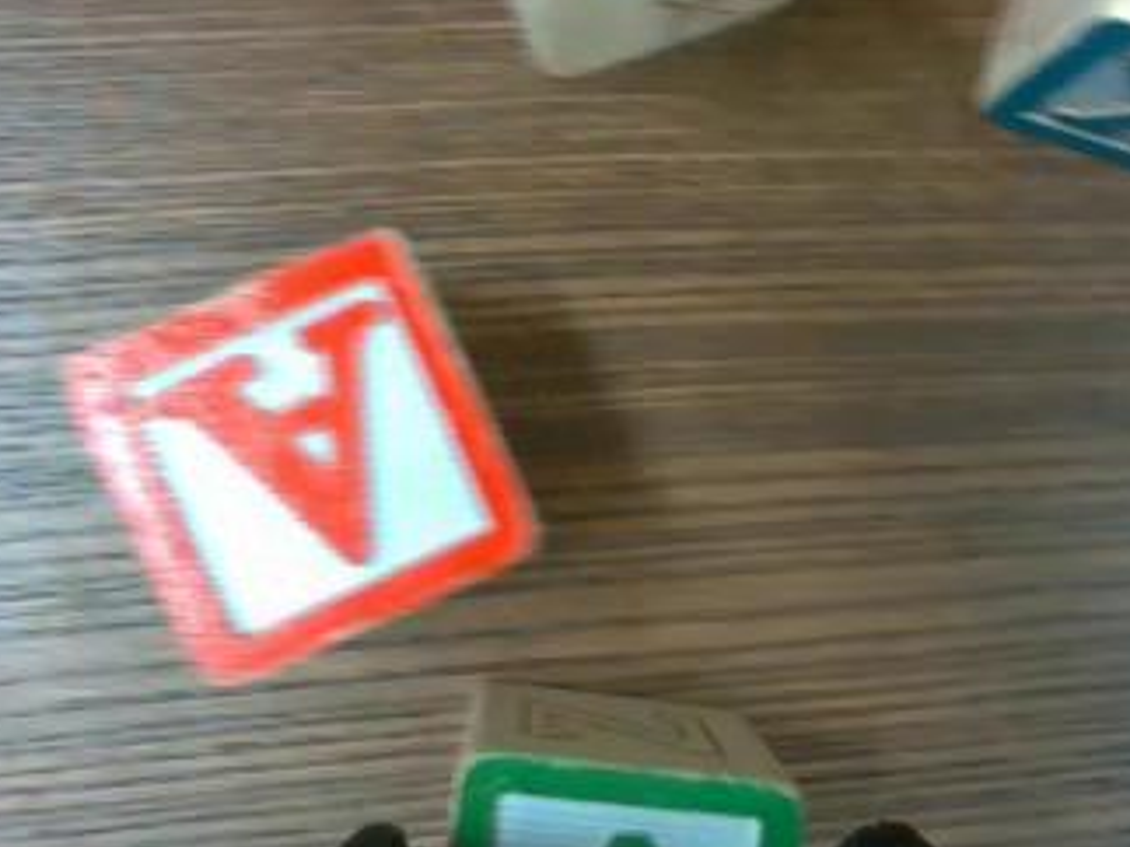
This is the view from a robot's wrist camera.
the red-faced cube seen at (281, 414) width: 3.0 cm.
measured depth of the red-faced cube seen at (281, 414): 9.3 cm.
